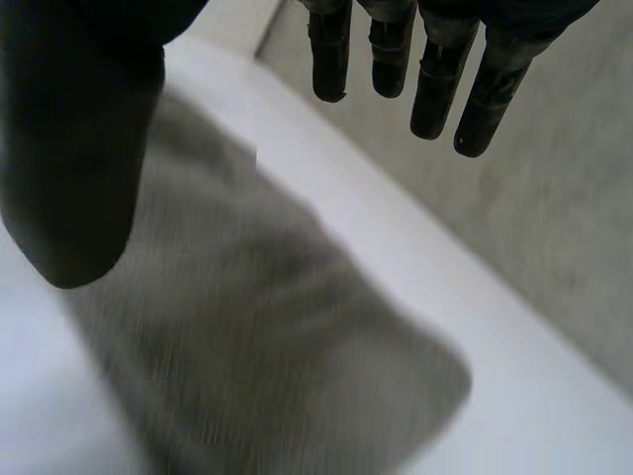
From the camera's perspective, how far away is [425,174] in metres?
0.682

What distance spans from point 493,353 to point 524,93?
388 millimetres

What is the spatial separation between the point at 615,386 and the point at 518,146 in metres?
0.364

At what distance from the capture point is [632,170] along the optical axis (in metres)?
0.510

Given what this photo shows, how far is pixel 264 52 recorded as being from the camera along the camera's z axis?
897 millimetres

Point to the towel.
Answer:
(248, 367)

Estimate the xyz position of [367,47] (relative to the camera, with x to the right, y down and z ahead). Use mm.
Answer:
(103, -352, 733)

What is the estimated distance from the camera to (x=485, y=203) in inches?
24.60

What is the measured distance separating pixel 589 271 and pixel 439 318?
0.888 feet

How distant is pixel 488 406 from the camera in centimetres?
37.9

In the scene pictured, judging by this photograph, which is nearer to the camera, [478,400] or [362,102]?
[478,400]

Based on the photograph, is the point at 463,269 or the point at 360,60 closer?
the point at 463,269

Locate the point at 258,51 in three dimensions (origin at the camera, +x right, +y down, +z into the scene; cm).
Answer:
(-12.6, -42.2, 89.9)

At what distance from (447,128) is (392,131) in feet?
0.336

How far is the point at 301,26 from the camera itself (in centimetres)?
82.7

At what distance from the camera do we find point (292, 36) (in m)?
0.845

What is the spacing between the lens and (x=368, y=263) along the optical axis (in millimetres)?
452

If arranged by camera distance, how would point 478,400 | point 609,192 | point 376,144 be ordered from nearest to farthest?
point 478,400
point 609,192
point 376,144
